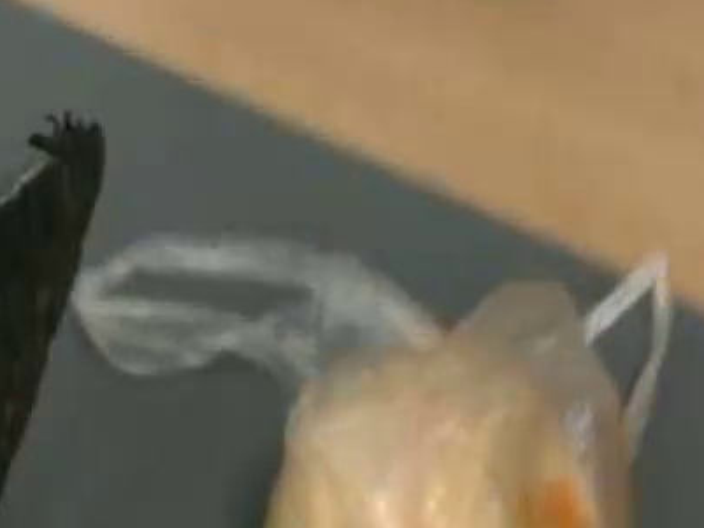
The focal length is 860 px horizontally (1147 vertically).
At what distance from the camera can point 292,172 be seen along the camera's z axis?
300mm

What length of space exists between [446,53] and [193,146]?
0.380 feet

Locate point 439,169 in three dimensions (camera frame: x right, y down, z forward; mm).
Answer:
(32, -26, 309)

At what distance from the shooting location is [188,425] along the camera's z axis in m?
0.234

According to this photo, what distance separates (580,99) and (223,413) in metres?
0.187

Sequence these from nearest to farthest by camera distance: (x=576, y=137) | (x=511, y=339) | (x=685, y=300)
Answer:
(x=511, y=339) → (x=685, y=300) → (x=576, y=137)

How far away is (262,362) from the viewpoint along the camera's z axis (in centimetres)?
24.9

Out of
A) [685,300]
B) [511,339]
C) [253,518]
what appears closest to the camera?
[511,339]

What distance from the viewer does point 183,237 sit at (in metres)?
0.276

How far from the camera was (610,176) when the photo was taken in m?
0.316

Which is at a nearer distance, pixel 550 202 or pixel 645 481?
pixel 645 481

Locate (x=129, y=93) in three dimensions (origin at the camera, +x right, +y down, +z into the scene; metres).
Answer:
(-0.082, -0.048, 0.319)

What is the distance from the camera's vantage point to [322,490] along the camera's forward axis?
0.550 ft

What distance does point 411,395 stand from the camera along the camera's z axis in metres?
0.171

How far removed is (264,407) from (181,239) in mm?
58

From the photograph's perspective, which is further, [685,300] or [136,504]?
[685,300]

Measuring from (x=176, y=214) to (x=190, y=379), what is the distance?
54 mm

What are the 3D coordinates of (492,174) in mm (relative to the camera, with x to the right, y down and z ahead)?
(52, -25, 310)

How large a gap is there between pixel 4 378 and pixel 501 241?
0.209 m

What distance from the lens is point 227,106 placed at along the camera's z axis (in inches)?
12.56

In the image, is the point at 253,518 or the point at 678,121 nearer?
the point at 253,518

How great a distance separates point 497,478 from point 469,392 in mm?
14

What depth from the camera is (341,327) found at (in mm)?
259
